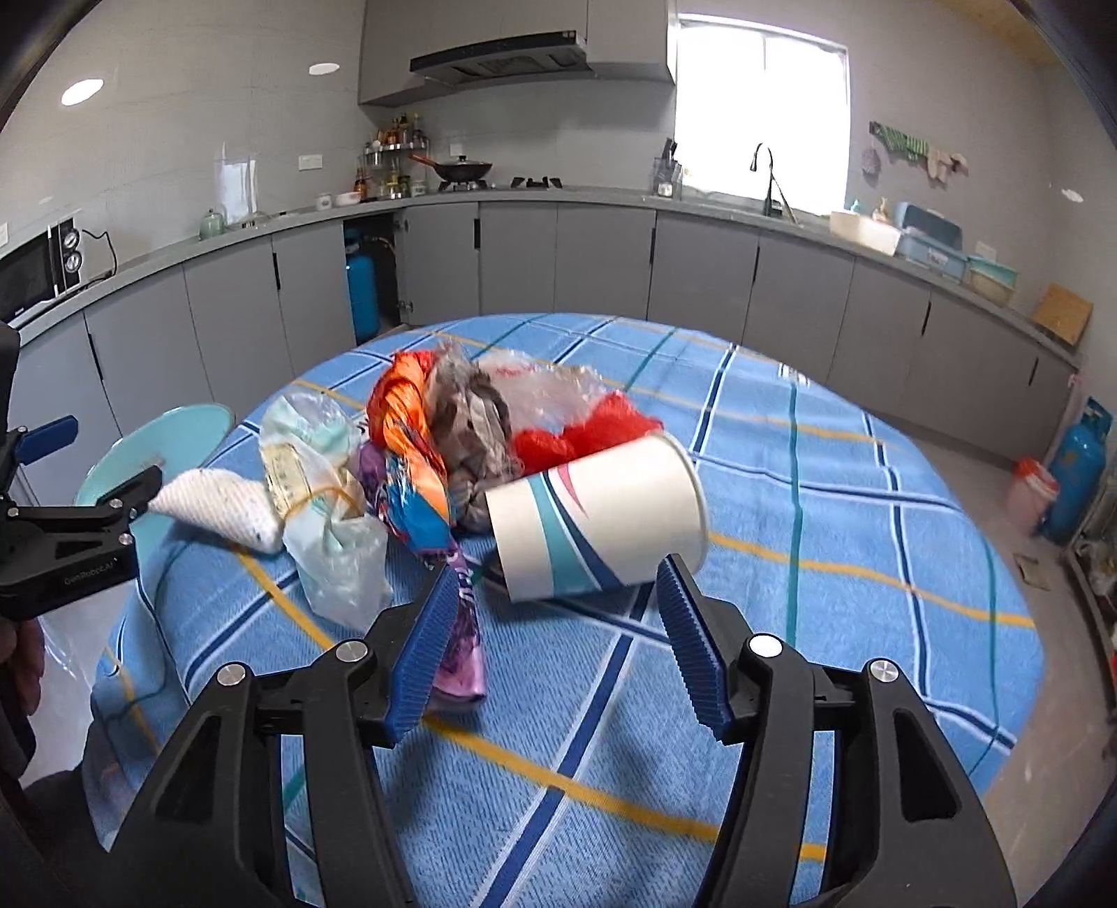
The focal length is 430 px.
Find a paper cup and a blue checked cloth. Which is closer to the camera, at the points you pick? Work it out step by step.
Paper cup: pixel (591, 524), depth ≈ 16.8 cm
Blue checked cloth: pixel (583, 786), depth ≈ 11.2 cm
Depths: 11.2 < 16.8
Answer: blue checked cloth
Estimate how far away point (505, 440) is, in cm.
22.2
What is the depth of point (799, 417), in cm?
33.7
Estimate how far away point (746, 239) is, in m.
1.433
